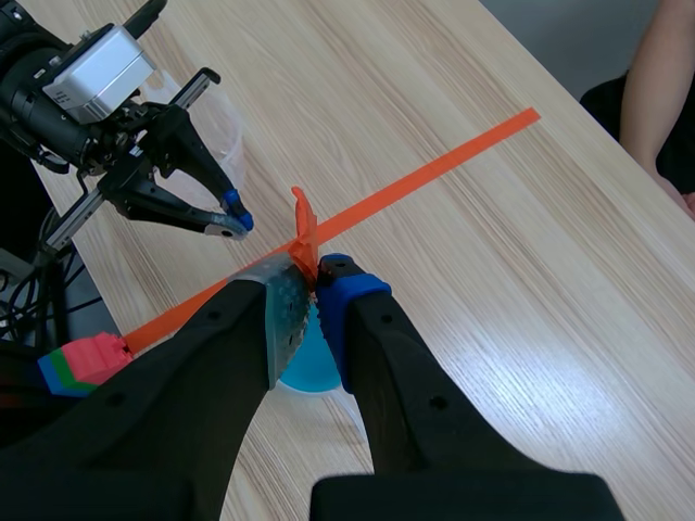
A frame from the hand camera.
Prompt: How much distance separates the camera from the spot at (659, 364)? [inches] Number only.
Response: 17.4

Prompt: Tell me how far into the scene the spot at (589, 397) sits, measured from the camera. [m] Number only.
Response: 0.421

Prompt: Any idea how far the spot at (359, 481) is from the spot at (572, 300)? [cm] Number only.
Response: 47.2

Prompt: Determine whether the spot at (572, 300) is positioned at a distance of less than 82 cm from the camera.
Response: yes

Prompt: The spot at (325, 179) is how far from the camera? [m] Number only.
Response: 0.470

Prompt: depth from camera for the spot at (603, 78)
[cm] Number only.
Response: 101.7

